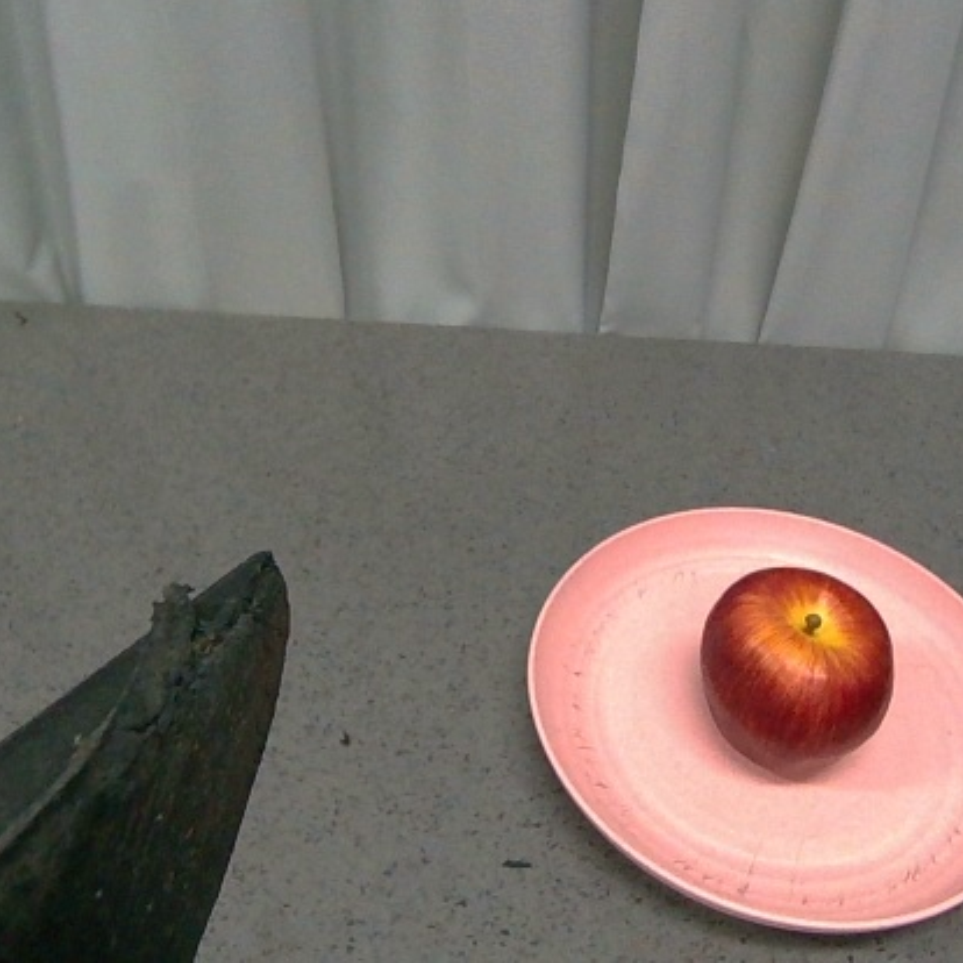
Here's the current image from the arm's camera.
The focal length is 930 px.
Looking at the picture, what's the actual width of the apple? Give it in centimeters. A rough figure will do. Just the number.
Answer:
8
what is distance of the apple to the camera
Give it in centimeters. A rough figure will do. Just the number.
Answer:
36
